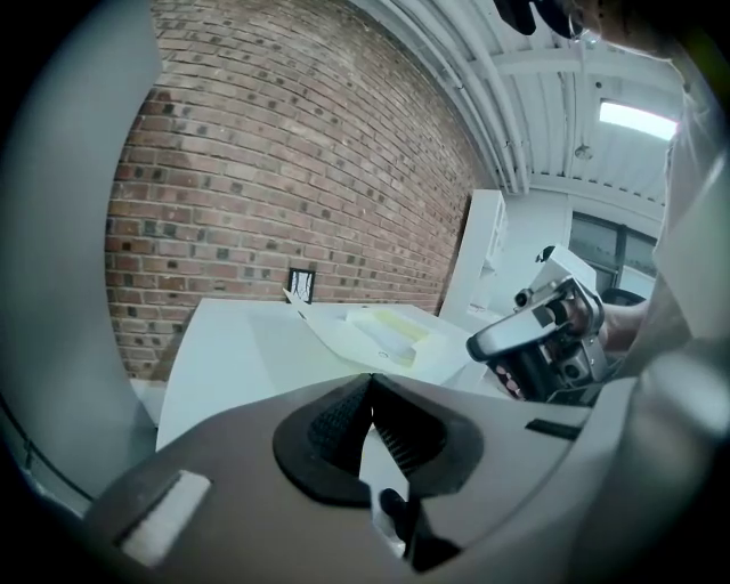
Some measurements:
1. Judging from the image, how far is point [443, 297] from point [464, 267] (cm)? Round it.
40
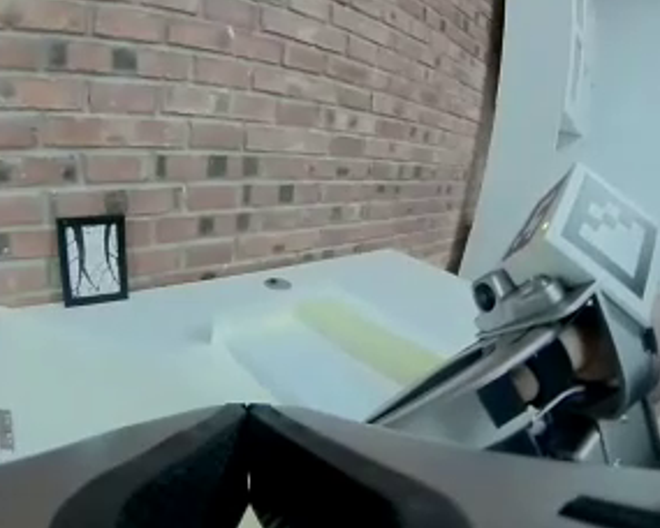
2. Judging from the image, how far is point [327, 198] from point [452, 191] (cm)? Round it.
71
